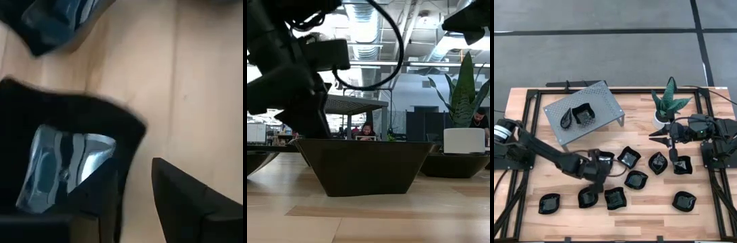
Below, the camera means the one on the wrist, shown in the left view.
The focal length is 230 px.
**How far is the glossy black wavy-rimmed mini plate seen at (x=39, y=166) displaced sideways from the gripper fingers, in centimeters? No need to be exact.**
left 6

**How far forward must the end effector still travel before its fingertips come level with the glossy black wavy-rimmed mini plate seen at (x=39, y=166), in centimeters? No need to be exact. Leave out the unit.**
3

